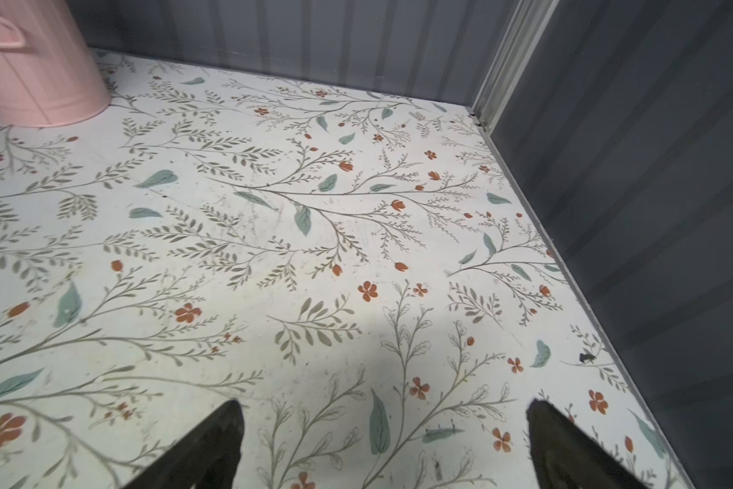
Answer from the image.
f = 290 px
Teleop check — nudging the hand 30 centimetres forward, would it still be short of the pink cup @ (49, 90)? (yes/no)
no
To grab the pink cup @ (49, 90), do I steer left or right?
left
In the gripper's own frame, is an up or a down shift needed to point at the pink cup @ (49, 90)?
up
